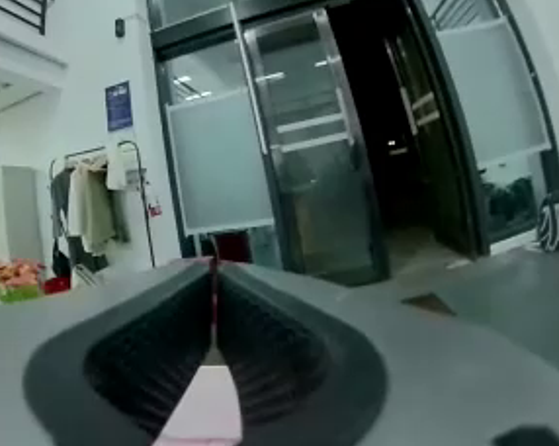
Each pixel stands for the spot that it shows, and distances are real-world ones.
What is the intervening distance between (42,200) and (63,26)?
79.07 inches

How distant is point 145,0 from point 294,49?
173.3 cm

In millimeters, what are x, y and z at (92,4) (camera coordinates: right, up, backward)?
(-1943, 2212, -2105)

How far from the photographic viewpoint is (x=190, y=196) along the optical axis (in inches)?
106.73

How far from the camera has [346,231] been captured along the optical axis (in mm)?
2571

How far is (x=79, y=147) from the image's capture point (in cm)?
238.9

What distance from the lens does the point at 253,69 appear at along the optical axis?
2.367m

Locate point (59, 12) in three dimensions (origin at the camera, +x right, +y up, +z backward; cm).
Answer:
(-248.1, 225.9, -215.1)

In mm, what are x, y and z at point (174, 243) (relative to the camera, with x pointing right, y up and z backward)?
(-931, -218, -2643)

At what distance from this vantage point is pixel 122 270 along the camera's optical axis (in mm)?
2516

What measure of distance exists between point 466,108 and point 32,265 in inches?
118.43

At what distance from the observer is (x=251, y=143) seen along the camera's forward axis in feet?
8.383

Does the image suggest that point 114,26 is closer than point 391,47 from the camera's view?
Yes

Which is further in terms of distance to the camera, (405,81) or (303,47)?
(405,81)

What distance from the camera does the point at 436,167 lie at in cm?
269.3

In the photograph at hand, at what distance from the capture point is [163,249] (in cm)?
250.5

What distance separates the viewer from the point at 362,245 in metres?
2.582

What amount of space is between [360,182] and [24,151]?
138.79 inches

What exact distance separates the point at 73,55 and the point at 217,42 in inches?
63.23

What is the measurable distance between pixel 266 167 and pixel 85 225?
5.034 ft
